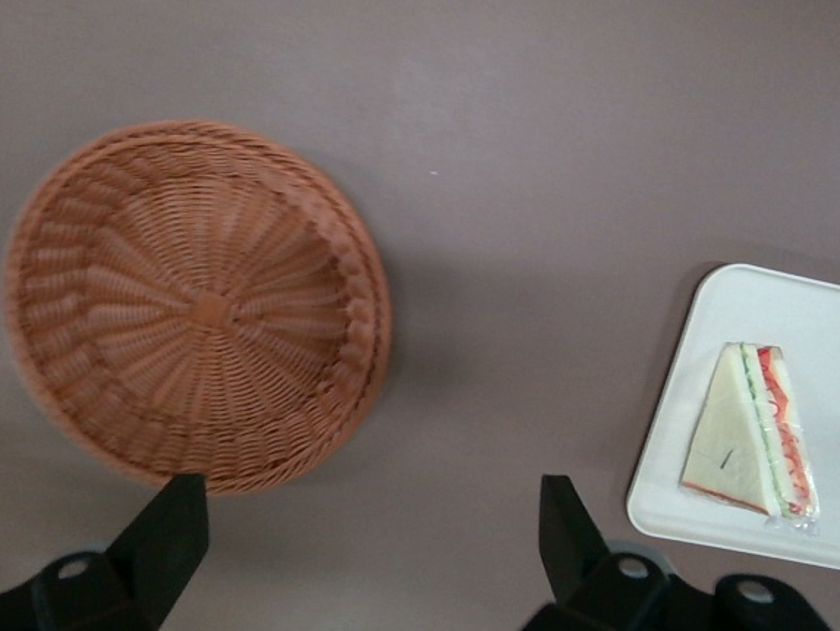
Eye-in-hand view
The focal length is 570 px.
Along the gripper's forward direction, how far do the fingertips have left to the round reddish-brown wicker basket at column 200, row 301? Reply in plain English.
The approach-axis offset between the TCP and the round reddish-brown wicker basket at column 200, row 301 is 0.313 meters.
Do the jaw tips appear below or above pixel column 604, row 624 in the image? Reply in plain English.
The jaw tips appear above pixel column 604, row 624 in the image.
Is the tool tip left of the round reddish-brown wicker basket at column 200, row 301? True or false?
false
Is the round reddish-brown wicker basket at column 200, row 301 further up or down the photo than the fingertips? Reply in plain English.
The round reddish-brown wicker basket at column 200, row 301 is further up in the photo.
